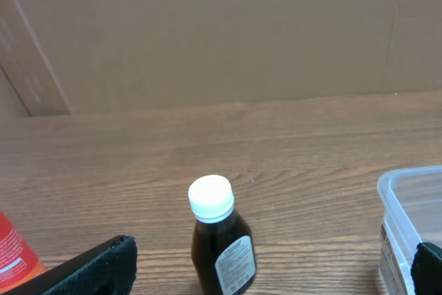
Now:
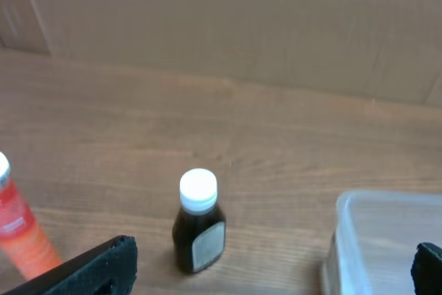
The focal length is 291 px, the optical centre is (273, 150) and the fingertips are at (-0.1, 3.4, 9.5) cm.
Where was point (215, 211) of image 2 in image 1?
[235, 221]
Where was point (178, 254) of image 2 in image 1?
[203, 280]
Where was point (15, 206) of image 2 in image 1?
[9, 244]
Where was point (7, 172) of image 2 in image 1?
out of view
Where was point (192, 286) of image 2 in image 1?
out of view
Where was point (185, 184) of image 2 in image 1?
[195, 193]
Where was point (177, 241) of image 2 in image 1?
[198, 262]
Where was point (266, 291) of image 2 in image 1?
out of view
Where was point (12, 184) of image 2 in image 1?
[4, 218]
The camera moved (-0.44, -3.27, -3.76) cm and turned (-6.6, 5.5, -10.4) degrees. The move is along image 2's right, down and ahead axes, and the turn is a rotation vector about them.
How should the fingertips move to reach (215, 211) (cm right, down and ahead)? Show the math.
In image 1: (235, 221)
Lens distortion: small
Without the rotation = (235, 221) rotated by (6.6, -5.5, 10.4) degrees = (198, 177)
Parallax in y = 177 - 211 = -34 px
Pixels from centre = 177 - 150 = 27 px
Depth = (focal length * move down - pixels from centre * move ahead) / parallax = (291 * (-3.27) - 27 * (-3.76)) / (-34) = (-951.57 - (-101.52)) / (-34) = -850.05 / (-34) = 25.0 cm
Right of the camera = (x - centre x) * depth / focal length = (215 - 273) * 25.0 / 291 = -5.0 cm
Down from the camera = (y - centre y) * depth / focal length = (211 - 150) * 25.0 / 291 = 5.2 cm
From the fingertips = (right, down, depth) - fingertips = (-5.0, 5.2, 25.0) - (-0.1, 3.4, 9.5) = (-4.9, 1.8, 15.5) cm
Between the fingers? no
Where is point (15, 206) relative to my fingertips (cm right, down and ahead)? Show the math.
In image 1: (9, 244)
Lens distortion: small
Without the rotation = (9, 244) rotated by (6.6, -5.5, 10.4) degrees = (-51, 161)
Parallax in x = -51 - 15 = -66 px
Pixels from centre = -51 - 273 = -324 px
Depth = (focal length * move right - pixels from centre * move ahead) / parallax = (291 * (-0.44) - (-324) * (-3.76)) / (-66) = (-128.04 - 1218.24) / (-66) = -1346.28 / (-66) = 20.4 cm
Right of the camera: about -18.4 cm
Down from the camera: about 4.0 cm
From the fingertips = (right, down, depth) - fingertips = (-18.4, 4.0, 20.4) - (-0.1, 3.4, 9.5) = (-18.3, 0.6, 10.9) cm
Between the fingers? no
